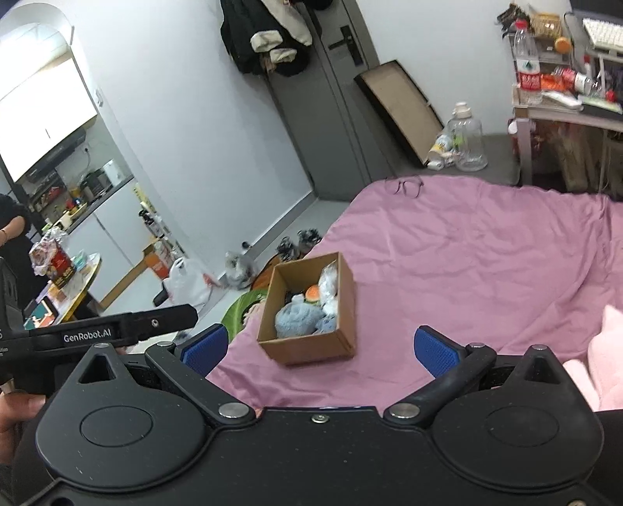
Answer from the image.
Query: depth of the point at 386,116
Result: 93.2 cm
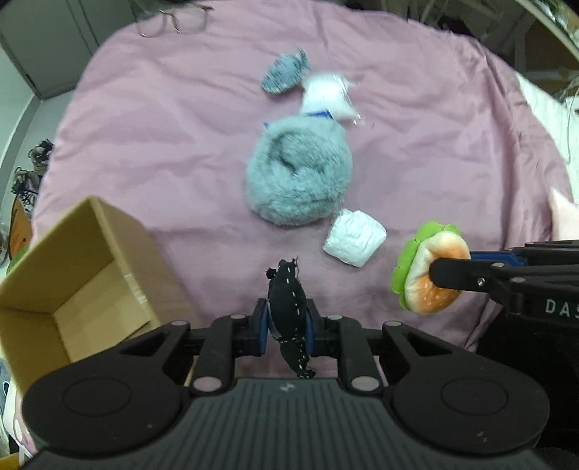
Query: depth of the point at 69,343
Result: 19.3 cm
